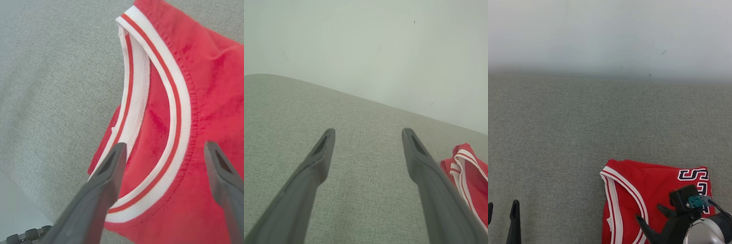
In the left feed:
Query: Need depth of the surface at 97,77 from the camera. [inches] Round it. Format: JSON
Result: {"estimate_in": 10}
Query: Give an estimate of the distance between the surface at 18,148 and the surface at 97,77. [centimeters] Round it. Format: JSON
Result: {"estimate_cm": 13}
